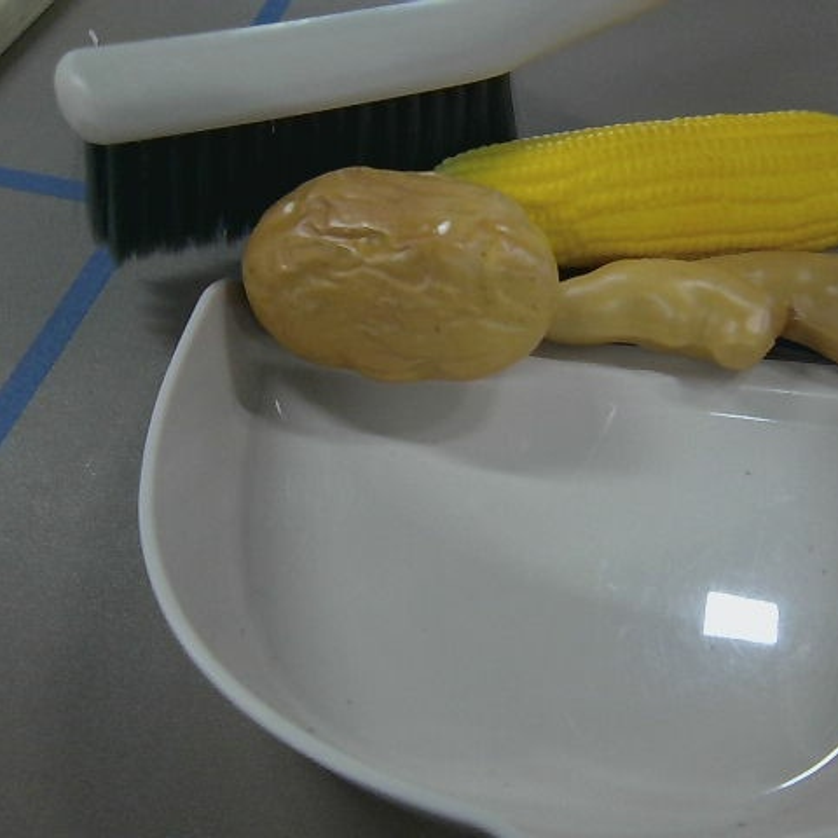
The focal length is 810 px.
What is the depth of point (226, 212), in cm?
25.8
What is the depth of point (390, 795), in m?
0.192
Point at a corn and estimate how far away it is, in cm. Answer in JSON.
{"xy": [685, 187], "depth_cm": 27.2}
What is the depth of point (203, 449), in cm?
23.3
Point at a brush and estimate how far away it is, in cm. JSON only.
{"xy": [205, 126], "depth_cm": 23.0}
